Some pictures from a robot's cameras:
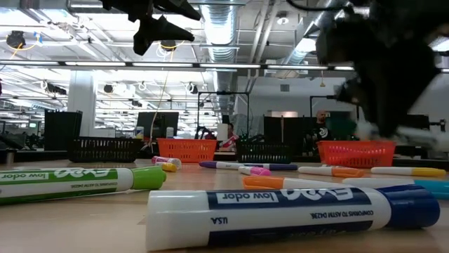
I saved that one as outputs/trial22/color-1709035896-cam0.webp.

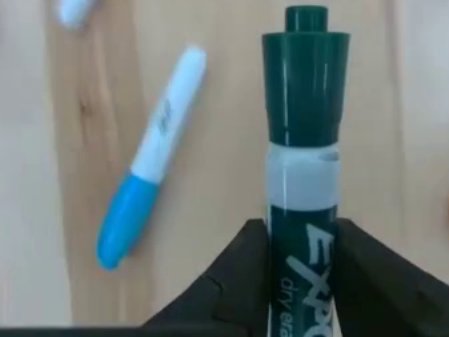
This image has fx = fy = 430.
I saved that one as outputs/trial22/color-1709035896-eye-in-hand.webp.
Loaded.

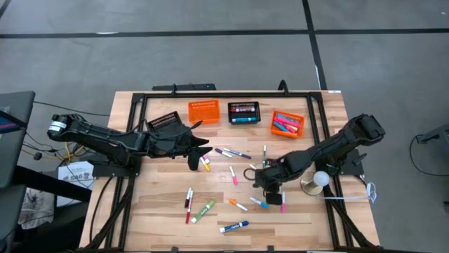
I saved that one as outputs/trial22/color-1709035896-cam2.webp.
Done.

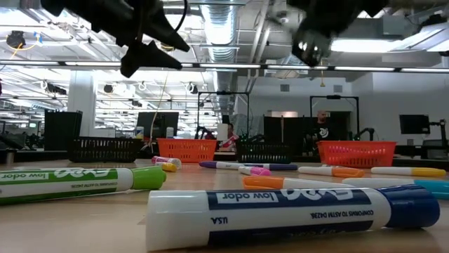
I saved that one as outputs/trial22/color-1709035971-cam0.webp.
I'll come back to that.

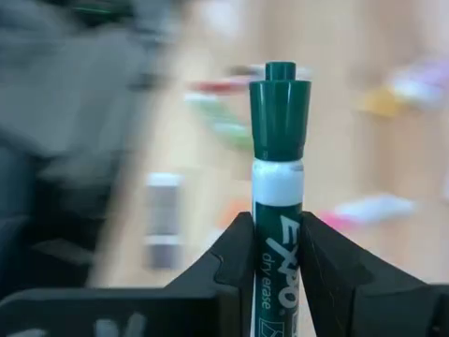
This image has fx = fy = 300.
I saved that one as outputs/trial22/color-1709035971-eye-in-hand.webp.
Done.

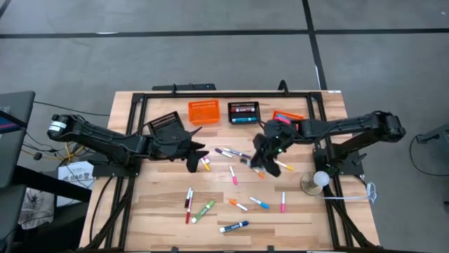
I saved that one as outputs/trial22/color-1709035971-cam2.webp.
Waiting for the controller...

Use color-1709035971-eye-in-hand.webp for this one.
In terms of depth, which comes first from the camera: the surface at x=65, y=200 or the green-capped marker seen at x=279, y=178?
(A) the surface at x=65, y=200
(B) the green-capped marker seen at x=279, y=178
(B)
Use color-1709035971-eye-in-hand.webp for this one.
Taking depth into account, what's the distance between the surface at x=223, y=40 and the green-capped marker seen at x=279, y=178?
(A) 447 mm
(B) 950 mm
(A)
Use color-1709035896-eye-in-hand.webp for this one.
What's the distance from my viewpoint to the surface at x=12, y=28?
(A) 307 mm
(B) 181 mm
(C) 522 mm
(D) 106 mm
(B)
